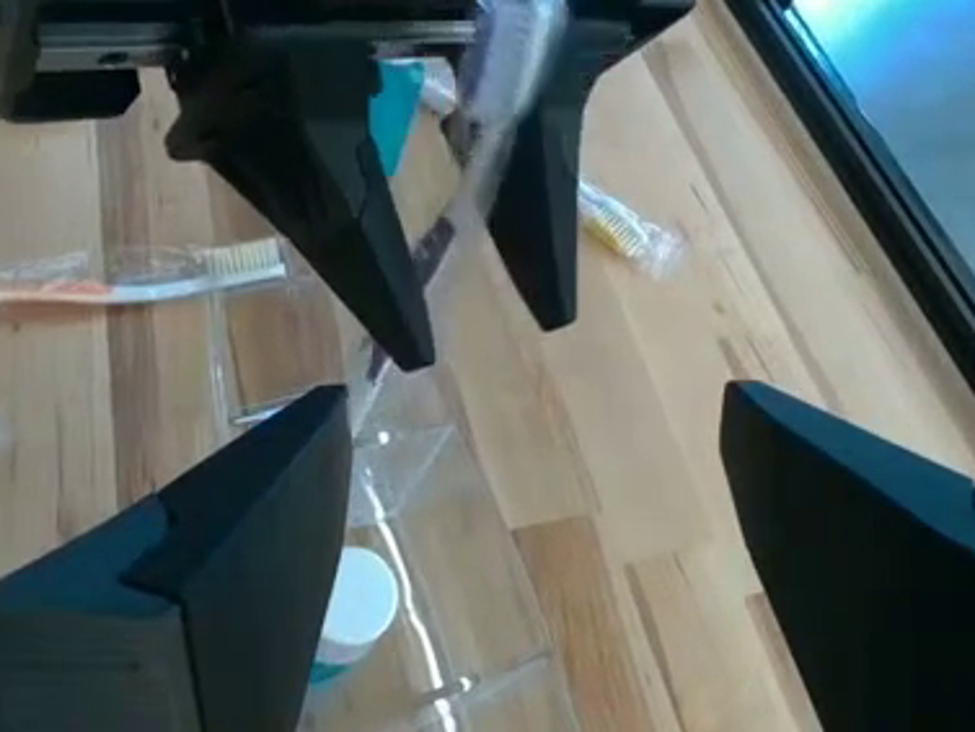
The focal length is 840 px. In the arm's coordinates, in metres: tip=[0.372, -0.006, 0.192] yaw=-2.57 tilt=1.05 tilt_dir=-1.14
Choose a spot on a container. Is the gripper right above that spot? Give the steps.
Container: pixel (404, 503)
Going straight down, the gripper lands at: (352, 718)
Error right in the picture ≈ 0.013 m
Error up in the picture ≈ 0.072 m
Picture right, in the arm's axes = (cos(yaw), sin(yaw)) = (cos(-2.57), sin(-2.57)) = (-0.841, -0.541)
Picture up, in the arm's axes = (-sin(yaw), cos(yaw)) = (0.541, -0.841)
Move = error right × picture right + error up × picture up = 0.013 × (-0.841, -0.541) + 0.072 × (0.541, -0.841) = (0.028, -0.068) m
New position = tip + move = (0.372, -0.006) + (0.028, -0.068) = (0.400, -0.074) m
Distance to move = √(0.028² + (-0.068)²) = 0.074 m
Lined up (within 0.02 m)? 0.074 ≥ 0.02, so no
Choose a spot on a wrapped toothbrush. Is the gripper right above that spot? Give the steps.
Wrapped toothbrush: pixel (487, 109)
Going straight down, the gripper lands at: (352, 718)
Error right in the picture ≈ 0.005 m
Error up in the picture ≈ 0.115 m
Picture right, in the arm's axes = (cos(yaw), sin(yaw)) = (cos(-2.57), sin(-2.57)) = (-0.841, -0.541)
Picture up, in the arm's axes = (-sin(yaw), cos(yaw)) = (0.541, -0.841)
Move = error right × picture right + error up × picture up = 0.005 × (-0.841, -0.541) + 0.115 × (0.541, -0.841) = (0.058, -0.099) m
New position = tip + move = (0.372, -0.006) + (0.058, -0.099) = (0.430, -0.105) m
Distance to move = √(0.058² + (-0.099)²) = 0.115 m
Lined up (within 0.02 m)? 0.115 ≥ 0.02, so no
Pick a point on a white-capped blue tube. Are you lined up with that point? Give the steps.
White-capped blue tube: pixel (353, 596)
Going straight down, the gripper lands at: (352, 718)
Error right in the picture ≈ -0.013 m
Error up in the picture ≈ 0.007 m
Picture right, in the arm's axes = (cos(yaw), sin(yaw)) = (cos(-2.57), sin(-2.57)) = (-0.841, -0.541)
Picture up, in the arm's axes = (-sin(yaw), cos(yaw)) = (0.541, -0.841)
Move = error right × picture right + error up × picture up = -0.013 × (-0.841, -0.541) + 0.007 × (0.541, -0.841) = (0.015, 0.001) m
New position = tip + move = (0.372, -0.006) + (0.015, 0.001) = (0.387, -0.005) m
Distance to move = √(0.015² + 0.001²) = 0.015 m
Lined up (within 0.02 m)? 0.015 < 0.02, so yes
